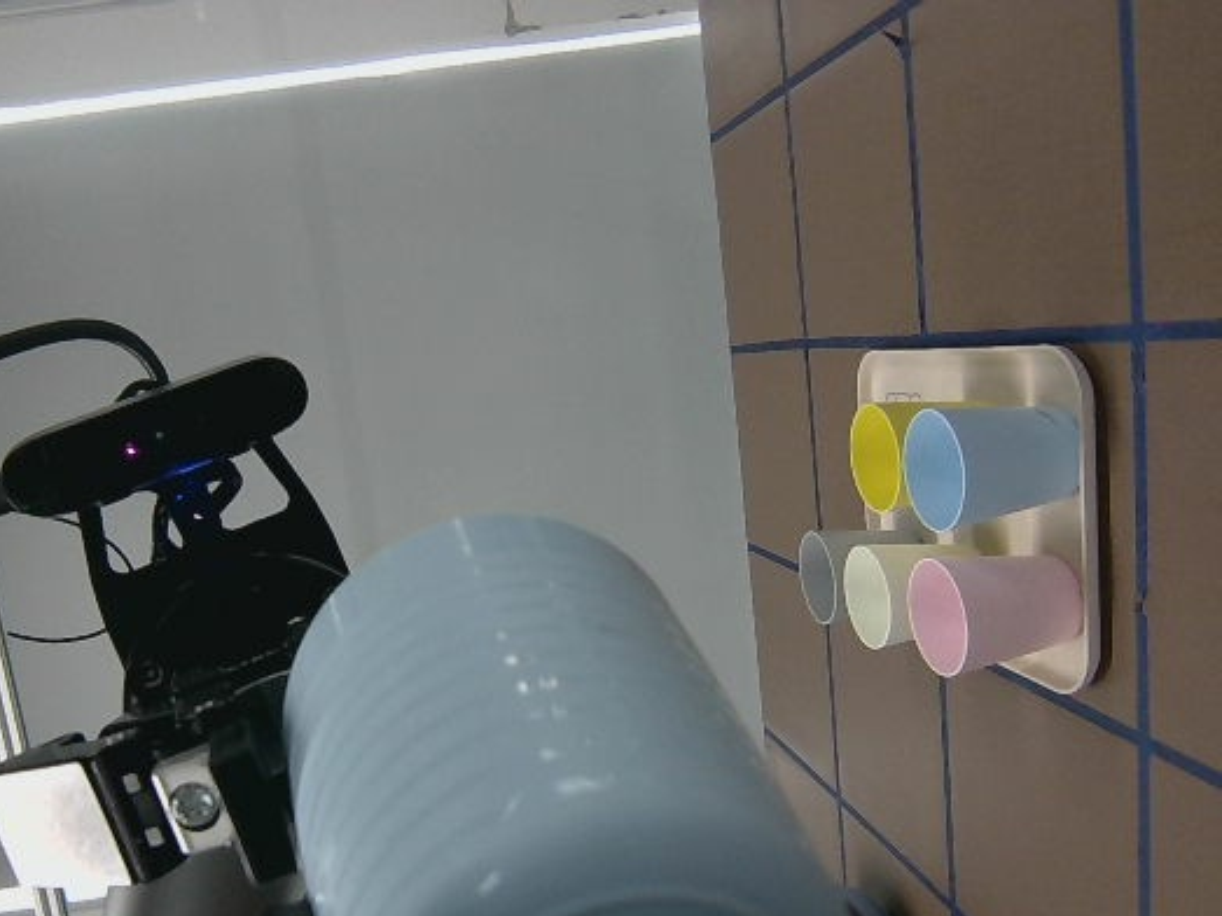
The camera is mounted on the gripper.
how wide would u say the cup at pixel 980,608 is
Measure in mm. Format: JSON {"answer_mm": 66}
